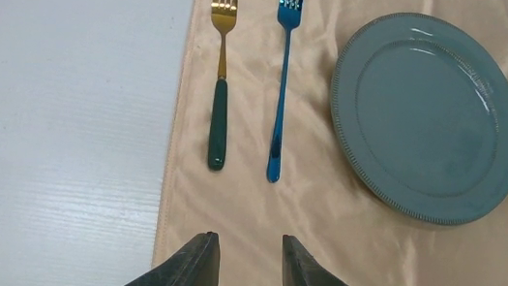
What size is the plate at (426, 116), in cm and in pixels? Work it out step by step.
True size: about 21.9 cm
Edges: (365, 26), (488, 211)
Apparent size = sqrt((488 - 365)^2 + (211 - 26)^2) = 222 px
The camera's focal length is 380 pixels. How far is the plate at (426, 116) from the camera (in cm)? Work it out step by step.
Depth = focal length * true size / apparent size = 380 * 21.9 / 222 = 37.5 cm
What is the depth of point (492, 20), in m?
0.444
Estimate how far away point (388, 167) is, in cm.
35.7
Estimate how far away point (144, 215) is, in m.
0.300
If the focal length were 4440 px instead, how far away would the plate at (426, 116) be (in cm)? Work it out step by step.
Depth = focal length * true size / apparent size = 4440 * 21.9 / 222 = 438.0 cm
